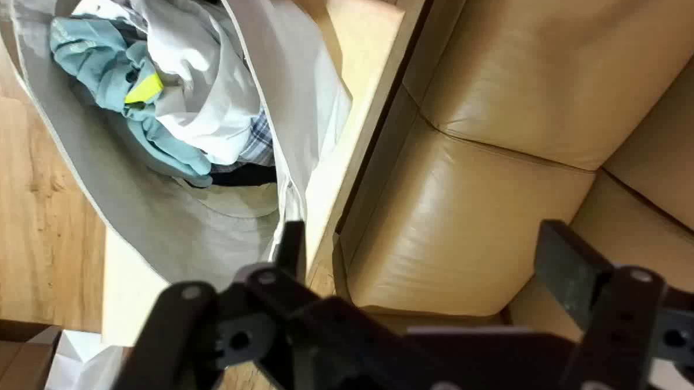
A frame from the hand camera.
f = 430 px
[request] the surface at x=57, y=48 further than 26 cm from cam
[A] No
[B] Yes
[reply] B
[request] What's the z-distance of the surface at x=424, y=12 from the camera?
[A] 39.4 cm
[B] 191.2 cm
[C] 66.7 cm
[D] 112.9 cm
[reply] D
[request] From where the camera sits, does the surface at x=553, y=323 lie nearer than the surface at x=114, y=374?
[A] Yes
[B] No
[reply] A
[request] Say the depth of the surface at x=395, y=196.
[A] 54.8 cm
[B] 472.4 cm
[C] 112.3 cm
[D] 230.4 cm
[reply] C
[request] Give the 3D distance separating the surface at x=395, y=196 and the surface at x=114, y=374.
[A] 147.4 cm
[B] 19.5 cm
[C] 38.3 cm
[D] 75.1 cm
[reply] A
